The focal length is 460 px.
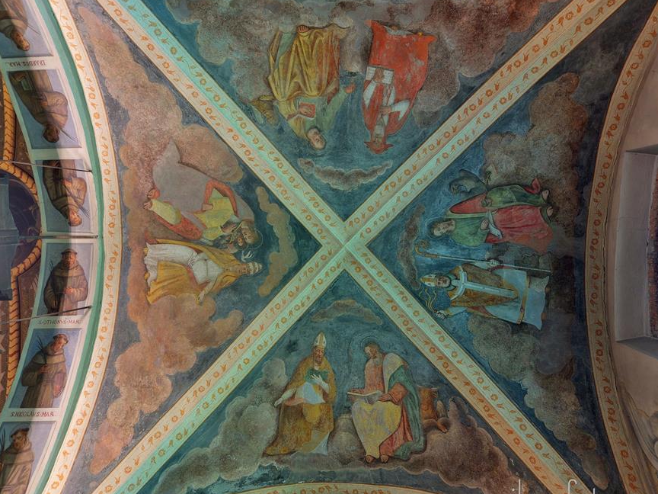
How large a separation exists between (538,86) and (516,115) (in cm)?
41

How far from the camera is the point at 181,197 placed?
20.5 feet

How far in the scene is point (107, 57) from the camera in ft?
17.9

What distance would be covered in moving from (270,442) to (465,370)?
2863 millimetres

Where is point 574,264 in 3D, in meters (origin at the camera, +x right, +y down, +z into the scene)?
(3.28, 0.24, 6.19)

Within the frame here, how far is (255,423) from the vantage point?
6.49 m

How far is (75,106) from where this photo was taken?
18.4 feet

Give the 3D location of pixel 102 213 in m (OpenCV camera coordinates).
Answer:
(-3.00, -0.44, 6.13)

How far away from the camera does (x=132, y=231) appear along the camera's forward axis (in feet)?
20.6

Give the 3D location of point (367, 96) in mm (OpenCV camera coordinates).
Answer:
(501, -1960, 5970)

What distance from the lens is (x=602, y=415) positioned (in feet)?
19.3

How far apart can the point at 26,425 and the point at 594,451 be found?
274 inches

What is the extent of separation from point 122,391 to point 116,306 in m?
1.12

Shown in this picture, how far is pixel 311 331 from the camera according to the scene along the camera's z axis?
6.70 meters

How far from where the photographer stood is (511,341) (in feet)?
20.7

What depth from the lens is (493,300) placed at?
637cm

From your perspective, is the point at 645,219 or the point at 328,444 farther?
the point at 328,444

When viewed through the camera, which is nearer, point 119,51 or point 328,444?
point 119,51

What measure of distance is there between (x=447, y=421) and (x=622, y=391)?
2.18 meters

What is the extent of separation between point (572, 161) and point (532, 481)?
4.10 meters
